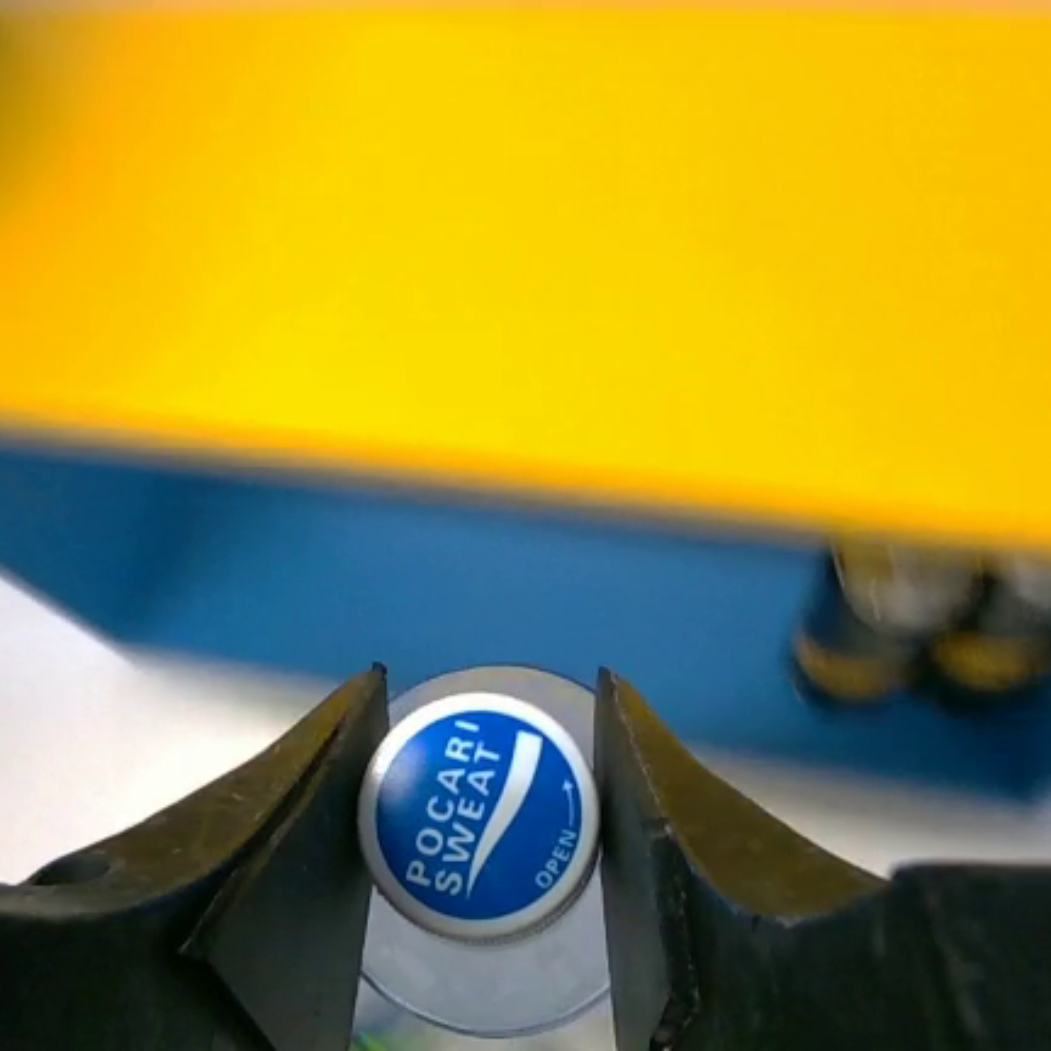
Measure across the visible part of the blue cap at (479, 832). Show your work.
True size ≈ 3.0 cm
Edge pixels: (479, 694), (479, 940)
Size in pixels = 940 − 694 = 246 px
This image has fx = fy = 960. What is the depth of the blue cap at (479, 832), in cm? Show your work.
Depth = focal length × true size ÷ size in pixels = 960 × 3.0 ÷ 246 = 11.7 cm
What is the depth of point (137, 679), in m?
0.57
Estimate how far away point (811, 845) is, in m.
0.08
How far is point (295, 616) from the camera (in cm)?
56.1
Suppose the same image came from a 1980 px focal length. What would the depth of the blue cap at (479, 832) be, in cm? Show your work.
Depth = focal length × true size ÷ size in pixels = 1980 × 3.0 ÷ 246 = 24.1 cm
